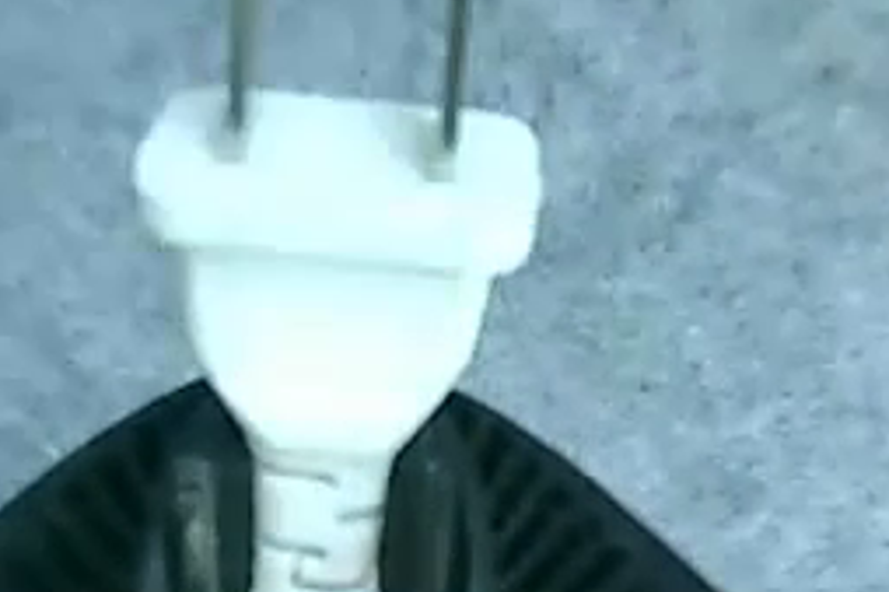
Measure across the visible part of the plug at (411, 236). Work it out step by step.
Real size ≈ 2.8 cm
Opposite edges: (187, 301), (540, 200)
Size in pixels = √((540 − 187)² + (301 − 200)²) = 367 px
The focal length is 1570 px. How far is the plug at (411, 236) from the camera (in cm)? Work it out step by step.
Depth = focal length × real size ÷ size in pixels = 1570 × 2.8 ÷ 367 = 12.0 cm
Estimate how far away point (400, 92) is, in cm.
20.5
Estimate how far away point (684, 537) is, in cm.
23.2
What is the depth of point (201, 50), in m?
0.202
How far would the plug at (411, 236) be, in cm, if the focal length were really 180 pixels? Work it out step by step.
Depth = focal length × real size ÷ size in pixels = 180 × 2.8 ÷ 367 = 1.4 cm
